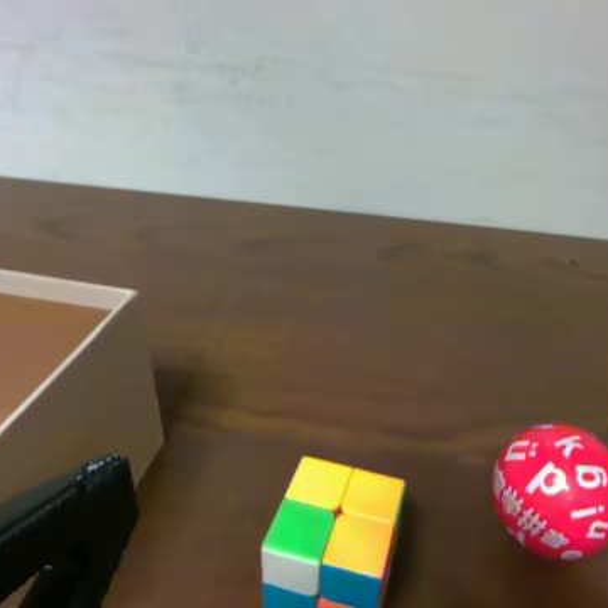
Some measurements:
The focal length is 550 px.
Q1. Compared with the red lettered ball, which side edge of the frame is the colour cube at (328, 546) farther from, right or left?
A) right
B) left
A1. A

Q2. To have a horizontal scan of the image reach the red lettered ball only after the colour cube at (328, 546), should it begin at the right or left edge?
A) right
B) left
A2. B

